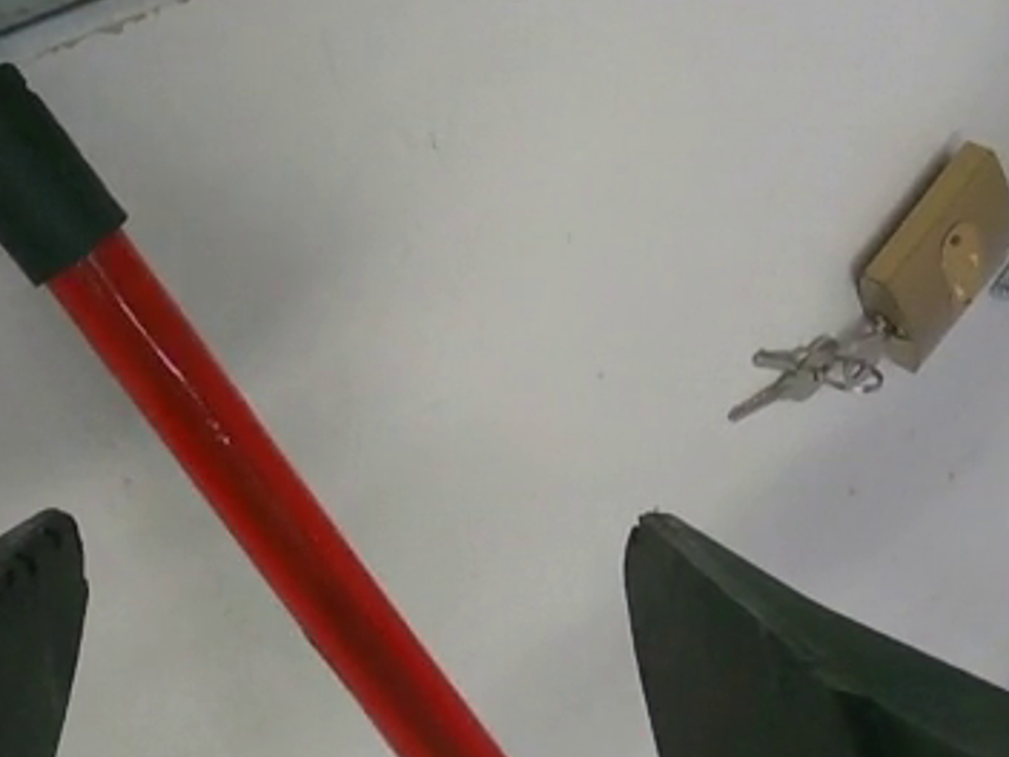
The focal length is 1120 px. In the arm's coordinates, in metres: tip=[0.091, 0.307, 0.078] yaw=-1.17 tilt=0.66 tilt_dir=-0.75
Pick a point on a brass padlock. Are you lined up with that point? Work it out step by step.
Brass padlock: at (941, 256)
Spot straight below the gripper: (341, 516)
Error right in the image ≈ 0.244 m
Error up in the image ≈ -0.057 m, ignoring height (the point only appears above the landing spot because of the viewpoint)
Image right, in the arm's axes = (cos(yaw), sin(yaw)) = (cos(-1.17), sin(-1.17)) = (0.390, -0.921)
Image up, in the arm's axes = (-sin(yaw), cos(yaw)) = (0.921, 0.390)
Move = error right * image right + error up * image up = 0.244 * (0.390, -0.921) + (-0.057) * (0.921, 0.390) = (0.043, -0.247) m
New position = tip + move = (0.091, 0.307) + (0.043, -0.247) = (0.134, 0.060) m
Length of the move = sqrt(0.043^2 + (-0.247)^2) = 0.251 m
Lined up (within 0.02 m)? 0.251 >= 0.02, so no
